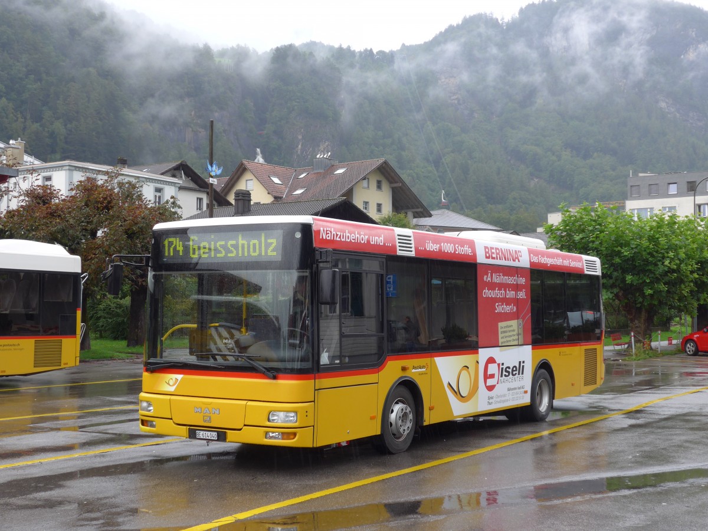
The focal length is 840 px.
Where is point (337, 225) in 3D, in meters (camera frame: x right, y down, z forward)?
(-0.18, -0.45, 9.45)

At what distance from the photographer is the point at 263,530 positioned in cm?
670

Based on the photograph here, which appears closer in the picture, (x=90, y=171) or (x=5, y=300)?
(x=5, y=300)

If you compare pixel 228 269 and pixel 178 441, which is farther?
pixel 178 441

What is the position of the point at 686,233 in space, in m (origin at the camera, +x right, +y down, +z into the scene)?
(14.01, -1.35, 35.31)

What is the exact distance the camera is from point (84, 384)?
803 inches

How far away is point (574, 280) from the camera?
49.0ft

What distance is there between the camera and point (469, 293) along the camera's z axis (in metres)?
11.8

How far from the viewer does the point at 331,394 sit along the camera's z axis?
29.6ft

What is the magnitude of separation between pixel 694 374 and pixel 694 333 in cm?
1043

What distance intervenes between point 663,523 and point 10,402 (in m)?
13.2

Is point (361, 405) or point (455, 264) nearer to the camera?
point (361, 405)

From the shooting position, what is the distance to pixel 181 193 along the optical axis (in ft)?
234

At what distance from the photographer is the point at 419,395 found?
10531mm

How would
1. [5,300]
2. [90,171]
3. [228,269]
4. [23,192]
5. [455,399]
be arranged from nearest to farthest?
[228,269], [455,399], [5,300], [23,192], [90,171]

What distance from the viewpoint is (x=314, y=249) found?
8.95 metres

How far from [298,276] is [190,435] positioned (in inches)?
83.0

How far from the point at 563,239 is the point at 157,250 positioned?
89.0 ft

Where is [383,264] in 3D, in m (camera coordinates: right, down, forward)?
(0.36, -0.01, 10.03)

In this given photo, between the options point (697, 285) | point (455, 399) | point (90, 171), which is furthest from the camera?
point (90, 171)

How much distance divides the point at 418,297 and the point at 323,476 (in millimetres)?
2700

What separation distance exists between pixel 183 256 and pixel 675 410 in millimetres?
10074

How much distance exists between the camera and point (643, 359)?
3303cm
